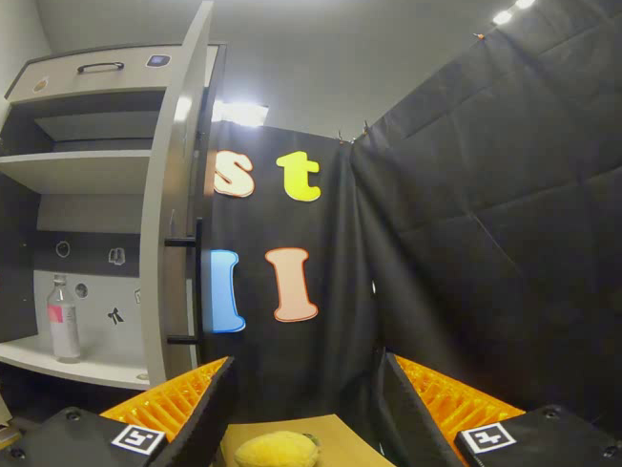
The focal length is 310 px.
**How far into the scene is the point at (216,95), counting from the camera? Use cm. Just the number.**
51.9

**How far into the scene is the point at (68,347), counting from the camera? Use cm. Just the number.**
42.2

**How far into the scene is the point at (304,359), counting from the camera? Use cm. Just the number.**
103.4

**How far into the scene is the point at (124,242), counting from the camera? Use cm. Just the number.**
68.4

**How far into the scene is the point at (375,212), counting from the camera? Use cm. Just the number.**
122.3

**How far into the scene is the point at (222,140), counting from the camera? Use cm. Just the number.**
117.9

